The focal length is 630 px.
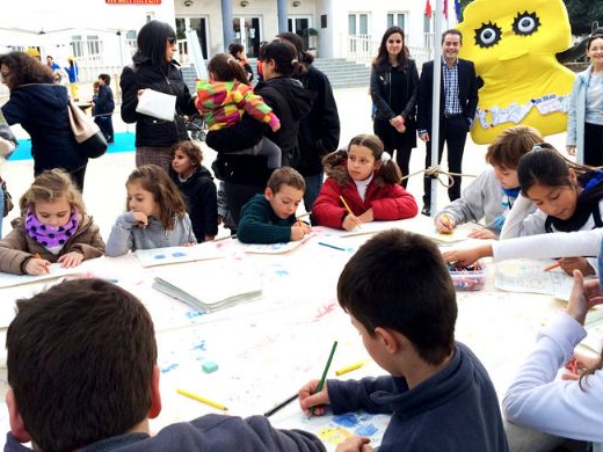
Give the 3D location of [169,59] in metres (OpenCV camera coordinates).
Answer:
(-0.78, -0.98, 3.70)

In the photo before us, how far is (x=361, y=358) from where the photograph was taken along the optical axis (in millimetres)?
1578

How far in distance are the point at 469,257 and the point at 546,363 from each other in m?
0.72

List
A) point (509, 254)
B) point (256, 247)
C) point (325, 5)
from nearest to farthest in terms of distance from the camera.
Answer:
point (509, 254), point (256, 247), point (325, 5)

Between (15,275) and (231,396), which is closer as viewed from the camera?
(231,396)

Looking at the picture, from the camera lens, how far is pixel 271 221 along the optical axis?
109 inches

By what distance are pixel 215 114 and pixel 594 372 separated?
254 cm

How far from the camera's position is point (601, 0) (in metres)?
26.1

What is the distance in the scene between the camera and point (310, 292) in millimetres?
2027

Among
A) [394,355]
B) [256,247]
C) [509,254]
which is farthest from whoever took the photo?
[256,247]

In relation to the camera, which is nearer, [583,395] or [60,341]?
[60,341]

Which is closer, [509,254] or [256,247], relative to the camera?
[509,254]

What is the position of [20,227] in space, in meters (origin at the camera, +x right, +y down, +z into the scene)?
(-1.11, 0.01, 2.48)

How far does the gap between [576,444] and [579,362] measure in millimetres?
199

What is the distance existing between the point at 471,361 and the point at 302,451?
1.13 feet

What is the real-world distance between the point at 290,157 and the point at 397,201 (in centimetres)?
104

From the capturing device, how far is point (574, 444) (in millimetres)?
1498

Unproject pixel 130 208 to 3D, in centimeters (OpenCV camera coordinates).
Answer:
(-72, -8, 265)

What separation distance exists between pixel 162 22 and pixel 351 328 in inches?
98.8

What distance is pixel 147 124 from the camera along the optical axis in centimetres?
365

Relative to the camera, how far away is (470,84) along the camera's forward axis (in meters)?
5.19

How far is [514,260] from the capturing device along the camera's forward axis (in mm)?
2297

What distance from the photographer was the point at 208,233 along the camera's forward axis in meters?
3.46
